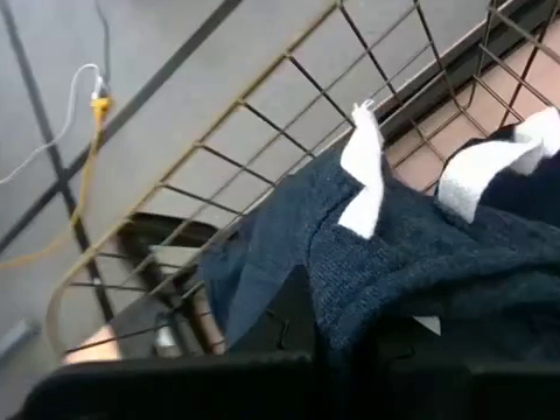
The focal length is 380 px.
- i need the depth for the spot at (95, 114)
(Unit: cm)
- 182.4 centimetres.
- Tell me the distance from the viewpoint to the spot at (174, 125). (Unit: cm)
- 160.1 centimetres.
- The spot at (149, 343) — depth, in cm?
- 29.3 centimetres.
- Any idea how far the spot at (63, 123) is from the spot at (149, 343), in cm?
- 198.9 centimetres.
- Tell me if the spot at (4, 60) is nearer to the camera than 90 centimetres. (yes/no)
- No.
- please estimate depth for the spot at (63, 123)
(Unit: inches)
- 75.9 inches.
